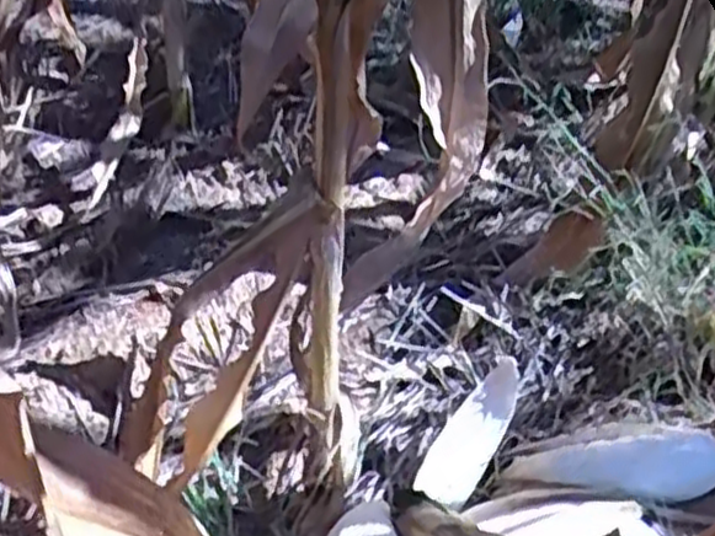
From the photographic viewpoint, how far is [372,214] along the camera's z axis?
1.153 metres

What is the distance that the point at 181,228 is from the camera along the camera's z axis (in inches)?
44.59

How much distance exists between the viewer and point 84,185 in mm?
1175

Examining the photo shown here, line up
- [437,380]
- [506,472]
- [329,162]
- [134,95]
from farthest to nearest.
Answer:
[134,95], [437,380], [506,472], [329,162]

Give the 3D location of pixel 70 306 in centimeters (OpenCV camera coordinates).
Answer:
(-32.8, 4.4, 102.6)

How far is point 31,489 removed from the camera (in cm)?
48.1

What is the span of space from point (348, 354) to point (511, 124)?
0.473m

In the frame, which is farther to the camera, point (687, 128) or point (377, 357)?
point (687, 128)

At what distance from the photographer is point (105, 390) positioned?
3.063 feet

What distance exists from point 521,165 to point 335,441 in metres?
0.597

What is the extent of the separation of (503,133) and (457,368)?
1.332 feet

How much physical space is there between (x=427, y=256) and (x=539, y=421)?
276mm

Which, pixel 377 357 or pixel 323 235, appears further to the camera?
pixel 377 357

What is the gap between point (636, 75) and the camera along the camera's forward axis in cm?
94.4

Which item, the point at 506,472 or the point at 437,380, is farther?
the point at 437,380

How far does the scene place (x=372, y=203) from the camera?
1.191 metres

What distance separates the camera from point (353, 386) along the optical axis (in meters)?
0.976

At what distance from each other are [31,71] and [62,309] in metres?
0.354

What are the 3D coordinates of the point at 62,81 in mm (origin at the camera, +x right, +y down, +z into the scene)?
(-422, -266, 1281)

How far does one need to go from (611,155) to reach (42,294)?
65.4cm

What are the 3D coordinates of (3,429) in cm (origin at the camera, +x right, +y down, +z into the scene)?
(-17.5, 8.0, 44.3)

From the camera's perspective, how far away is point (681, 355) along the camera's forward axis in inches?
34.39

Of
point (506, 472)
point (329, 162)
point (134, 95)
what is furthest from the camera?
point (134, 95)
